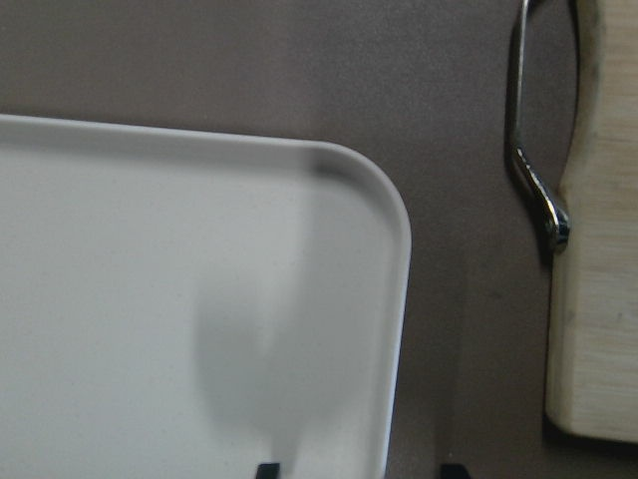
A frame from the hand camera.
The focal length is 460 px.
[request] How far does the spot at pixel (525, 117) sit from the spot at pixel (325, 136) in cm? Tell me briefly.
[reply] About 7.0 centimeters, straight-line.
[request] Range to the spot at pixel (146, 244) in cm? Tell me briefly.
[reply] About 17.5 centimeters.
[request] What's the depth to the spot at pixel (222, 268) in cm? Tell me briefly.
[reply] That's 17.0 centimeters.
